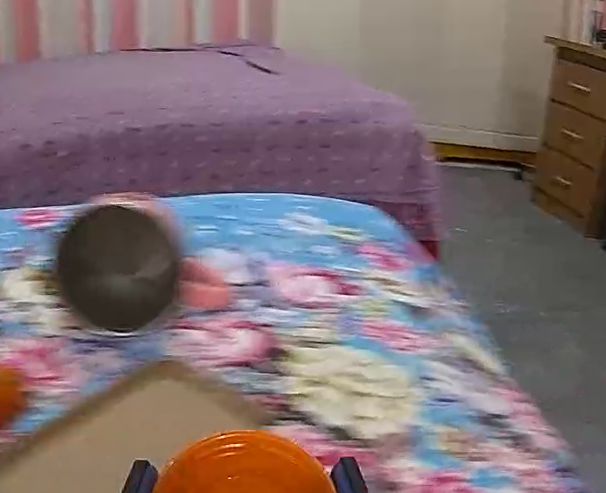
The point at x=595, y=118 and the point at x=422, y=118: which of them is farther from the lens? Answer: the point at x=422, y=118
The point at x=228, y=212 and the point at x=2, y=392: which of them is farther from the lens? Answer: the point at x=228, y=212
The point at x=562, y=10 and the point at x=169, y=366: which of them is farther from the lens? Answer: the point at x=562, y=10
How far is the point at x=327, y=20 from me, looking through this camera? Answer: 2.27 meters
